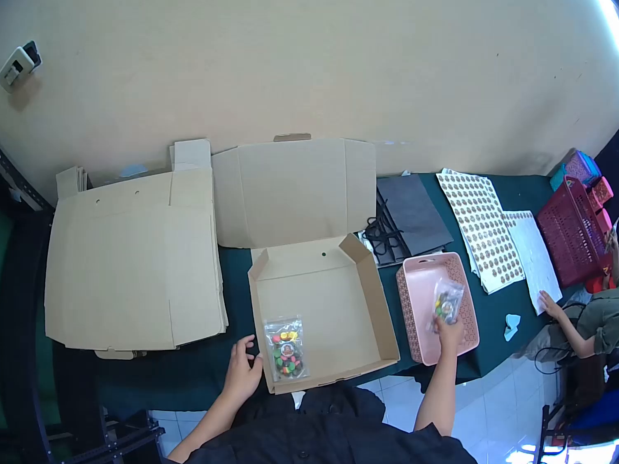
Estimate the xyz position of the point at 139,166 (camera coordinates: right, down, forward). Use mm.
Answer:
(-472, -183, 569)

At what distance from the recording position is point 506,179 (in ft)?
3.566

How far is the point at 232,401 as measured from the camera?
14.12 inches

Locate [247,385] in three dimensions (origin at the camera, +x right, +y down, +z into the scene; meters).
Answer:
(-0.113, 0.284, 0.393)

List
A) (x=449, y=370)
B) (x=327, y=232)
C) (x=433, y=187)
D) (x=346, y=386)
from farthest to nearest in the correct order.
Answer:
1. (x=433, y=187)
2. (x=327, y=232)
3. (x=346, y=386)
4. (x=449, y=370)

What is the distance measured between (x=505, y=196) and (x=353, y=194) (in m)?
0.918

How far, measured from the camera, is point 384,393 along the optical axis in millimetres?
1221

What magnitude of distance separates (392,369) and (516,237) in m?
0.859

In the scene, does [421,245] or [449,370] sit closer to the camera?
[449,370]

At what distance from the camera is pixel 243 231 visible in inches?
27.88

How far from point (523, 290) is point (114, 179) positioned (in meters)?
1.555

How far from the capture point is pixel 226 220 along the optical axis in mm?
695

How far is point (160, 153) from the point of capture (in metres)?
0.559

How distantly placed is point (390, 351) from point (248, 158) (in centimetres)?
64.5

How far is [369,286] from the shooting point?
0.673 metres

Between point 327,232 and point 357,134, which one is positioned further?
point 327,232

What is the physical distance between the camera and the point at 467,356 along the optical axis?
66.1cm

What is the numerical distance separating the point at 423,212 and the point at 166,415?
1.633 metres

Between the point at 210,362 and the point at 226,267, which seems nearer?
the point at 210,362

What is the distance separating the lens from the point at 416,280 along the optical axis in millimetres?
745

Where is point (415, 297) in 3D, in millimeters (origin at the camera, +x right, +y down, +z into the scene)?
(331, 204, 718)

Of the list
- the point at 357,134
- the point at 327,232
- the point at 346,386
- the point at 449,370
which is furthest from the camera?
the point at 327,232

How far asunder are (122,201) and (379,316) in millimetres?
708
